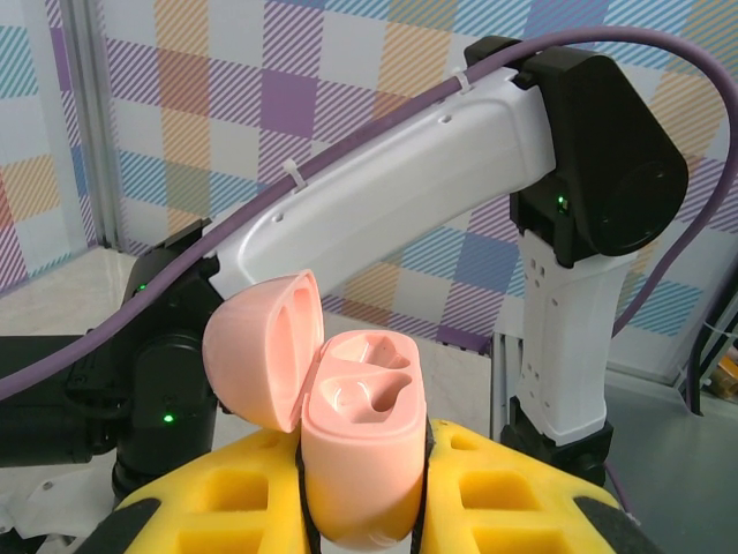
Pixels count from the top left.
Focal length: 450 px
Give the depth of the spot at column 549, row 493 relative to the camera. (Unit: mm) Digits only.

62

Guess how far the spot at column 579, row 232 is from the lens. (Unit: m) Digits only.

0.250

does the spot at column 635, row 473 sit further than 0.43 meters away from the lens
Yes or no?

yes

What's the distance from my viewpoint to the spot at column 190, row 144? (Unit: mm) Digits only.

755

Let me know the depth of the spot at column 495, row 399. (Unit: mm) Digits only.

623

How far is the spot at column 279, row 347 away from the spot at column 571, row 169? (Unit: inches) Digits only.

7.8

